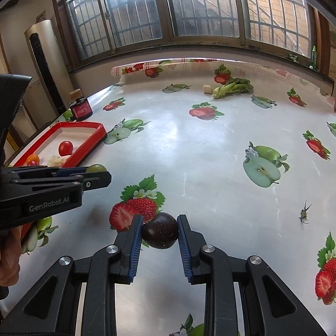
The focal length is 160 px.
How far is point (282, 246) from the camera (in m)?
0.121
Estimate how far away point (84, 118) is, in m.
0.398
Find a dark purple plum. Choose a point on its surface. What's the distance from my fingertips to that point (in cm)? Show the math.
Where the fingertips would meet: at (160, 221), depth ≈ 12.9 cm
Dark purple plum: at (160, 230), depth ≈ 10.9 cm
Ahead = object depth - fingertip depth = 10.9 - 12.9 = -2.0 cm
Right of the fingertips ≈ 0.0 cm
Down from the fingertips ≈ 0.1 cm
Straight-line distance = √(ahead² + right² + down²) = √((-2.0)² + 0.0² + 0.1²) = 2.0 cm
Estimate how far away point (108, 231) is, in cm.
17.1
